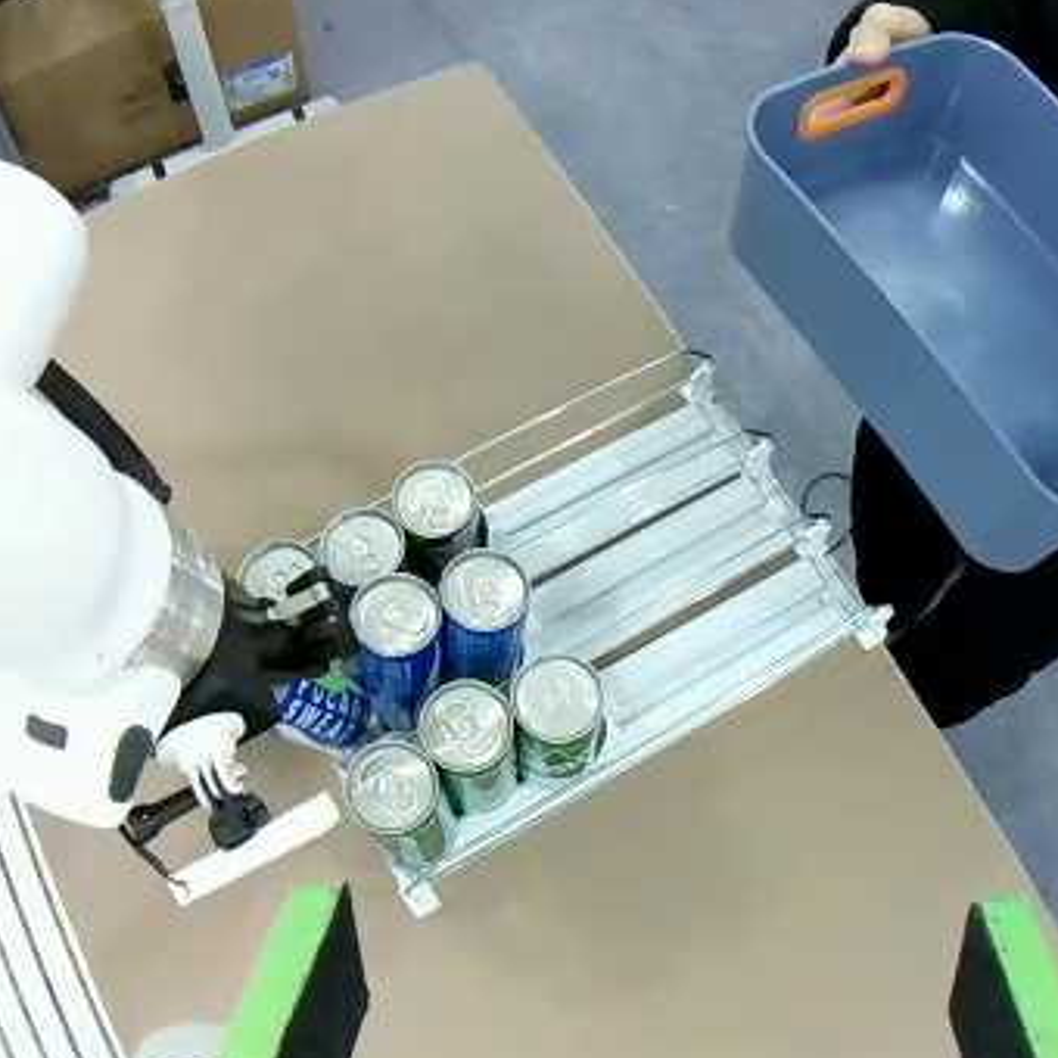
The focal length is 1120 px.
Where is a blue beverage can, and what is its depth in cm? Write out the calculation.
Location: (396, 611)
Opposite edges: (359, 651), (437, 651)
Apparent span = 437 - 359 = 78 px
Real span: about 4.4 cm
Depth = focal length * real span / apparent span = 1120 * 4.4 / 78 = 63.2 cm
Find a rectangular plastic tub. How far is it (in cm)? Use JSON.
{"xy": [1019, 315], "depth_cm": 62.5}
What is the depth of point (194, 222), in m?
0.881
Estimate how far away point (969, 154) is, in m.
0.643
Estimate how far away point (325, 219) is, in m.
0.888
